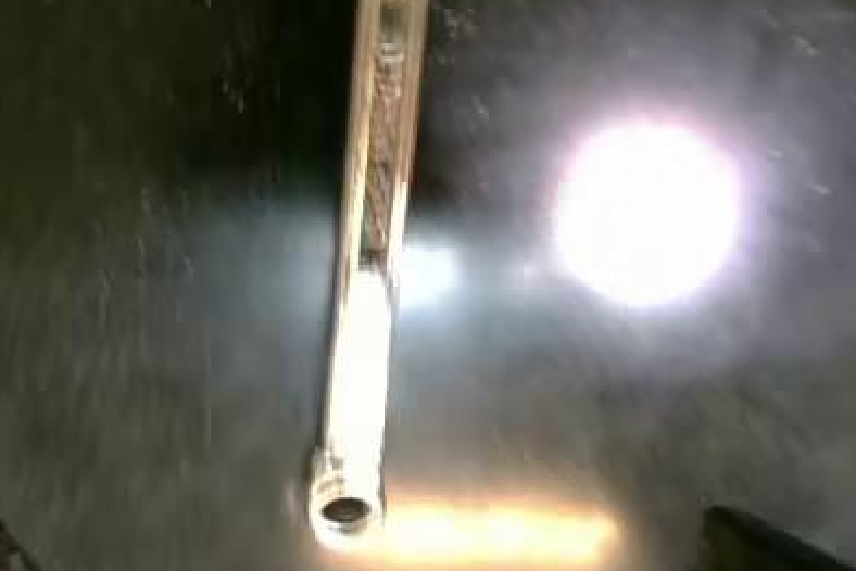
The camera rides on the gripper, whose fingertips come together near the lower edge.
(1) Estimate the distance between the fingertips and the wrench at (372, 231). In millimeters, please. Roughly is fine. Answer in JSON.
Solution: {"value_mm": 75}
